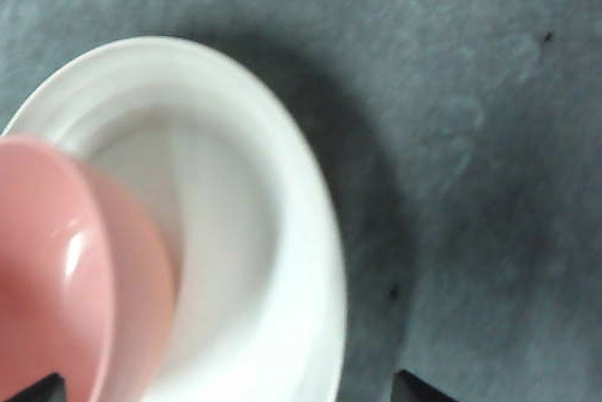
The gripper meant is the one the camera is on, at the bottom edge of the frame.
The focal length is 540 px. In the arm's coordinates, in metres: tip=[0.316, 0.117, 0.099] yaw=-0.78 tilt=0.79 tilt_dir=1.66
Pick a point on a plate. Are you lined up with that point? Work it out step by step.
Plate: pixel (254, 272)
Spot straight below the gripper: (332, 373)
Gap right in the picture ≈ -0.038 m
Gap up in the picture ≈ 0.033 m
Picture right, in the arm's axes = (cos(yaw), sin(yaw)) = (cos(-0.78), sin(-0.78)) = (0.711, -0.703)
Picture up, in the arm's axes = (-sin(yaw), cos(yaw)) = (0.703, 0.711)
Move = gap right · picture right + gap up · picture up = -0.038 · (0.711, -0.703) + 0.033 · (0.703, 0.711) = (-0.004, 0.050) m
Target = tip + move = (0.316, 0.117) + (-0.004, 0.050) = (0.312, 0.167) m
Length of the move = √((-0.004)² + 0.050²) = 0.050 m
Lined up (within 0.02 m)? 0.050 ≥ 0.02, so no
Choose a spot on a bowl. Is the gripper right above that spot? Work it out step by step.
Bowl: pixel (13, 297)
Spot straight below the gripper: (332, 373)
Gap right in the picture ≈ -0.159 m
Gap up in the picture ≈ 0.024 m
Picture right, in the arm's axes = (cos(yaw), sin(yaw)) = (cos(-0.78), sin(-0.78)) = (0.711, -0.703)
Picture up, in the arm's axes = (-sin(yaw), cos(yaw)) = (0.703, 0.711)
Move = gap right · picture right + gap up · picture up = -0.159 · (0.711, -0.703) + 0.024 · (0.703, 0.711) = (-0.096, 0.129) m
Target = tip + move = (0.316, 0.117) + (-0.096, 0.129) = (0.220, 0.246) m
Length of the move = √((-0.096)² + 0.129²) = 0.161 m
Lined up (within 0.02 m)? 0.161 ≥ 0.02, so no
